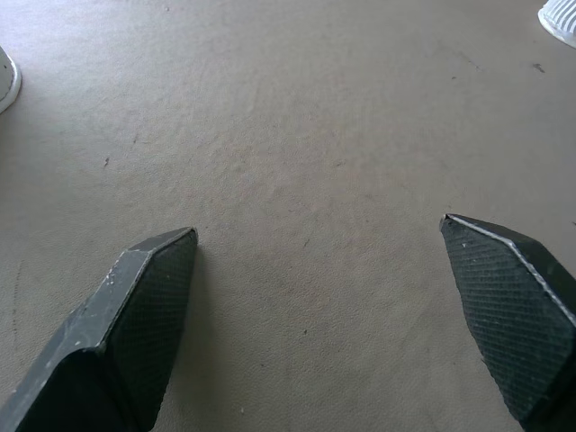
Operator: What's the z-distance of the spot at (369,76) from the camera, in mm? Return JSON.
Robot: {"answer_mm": 156}
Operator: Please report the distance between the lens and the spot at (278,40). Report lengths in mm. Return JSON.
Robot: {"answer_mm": 164}
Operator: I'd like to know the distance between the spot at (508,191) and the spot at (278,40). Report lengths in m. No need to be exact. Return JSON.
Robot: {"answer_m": 0.12}
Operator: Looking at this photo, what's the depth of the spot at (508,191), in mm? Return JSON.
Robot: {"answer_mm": 126}
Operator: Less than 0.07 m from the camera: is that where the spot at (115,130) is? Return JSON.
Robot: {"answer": false}
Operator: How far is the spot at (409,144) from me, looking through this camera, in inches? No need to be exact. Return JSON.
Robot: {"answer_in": 5}
